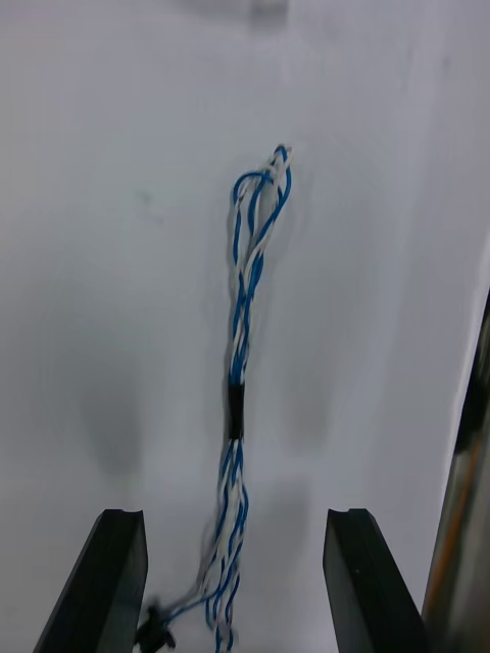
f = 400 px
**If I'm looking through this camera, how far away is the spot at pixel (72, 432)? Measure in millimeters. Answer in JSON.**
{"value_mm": 111}

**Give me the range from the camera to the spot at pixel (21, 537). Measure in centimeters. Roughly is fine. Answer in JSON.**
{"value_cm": 12}

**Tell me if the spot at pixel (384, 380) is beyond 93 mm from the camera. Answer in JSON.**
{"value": true}

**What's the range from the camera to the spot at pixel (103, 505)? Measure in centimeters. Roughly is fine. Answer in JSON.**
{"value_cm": 12}

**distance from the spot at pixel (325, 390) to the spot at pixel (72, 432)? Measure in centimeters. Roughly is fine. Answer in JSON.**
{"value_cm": 7}

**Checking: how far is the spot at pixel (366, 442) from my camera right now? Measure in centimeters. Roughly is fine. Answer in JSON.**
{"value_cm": 12}

